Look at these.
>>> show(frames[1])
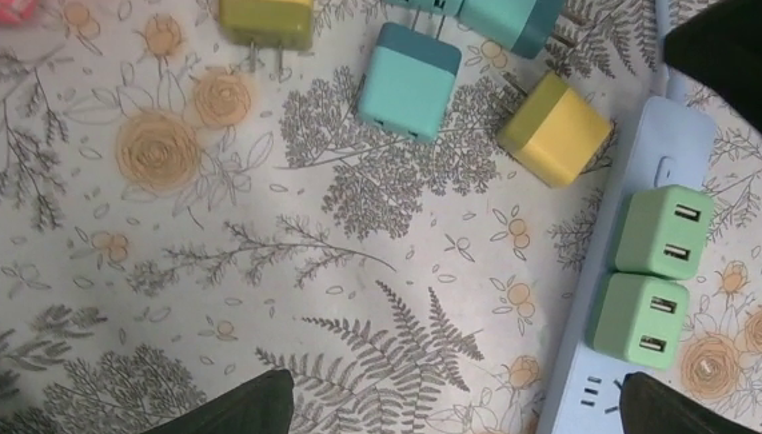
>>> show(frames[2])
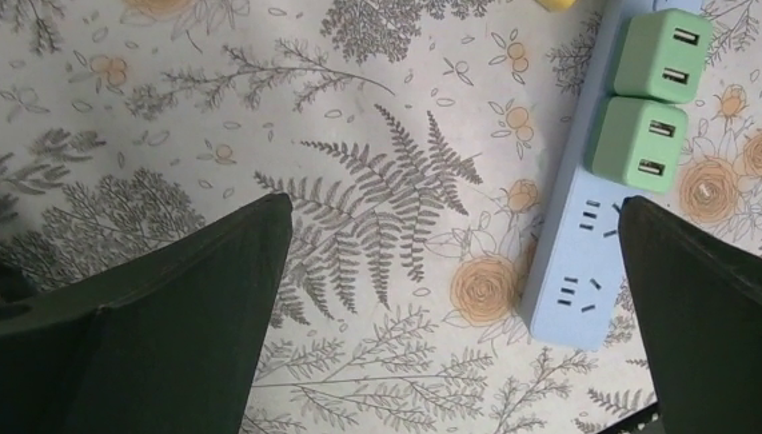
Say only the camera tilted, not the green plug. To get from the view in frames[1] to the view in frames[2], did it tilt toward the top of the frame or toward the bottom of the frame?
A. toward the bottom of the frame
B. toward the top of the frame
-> A
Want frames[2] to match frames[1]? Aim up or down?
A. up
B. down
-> A
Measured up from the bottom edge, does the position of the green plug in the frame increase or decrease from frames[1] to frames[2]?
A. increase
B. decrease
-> A
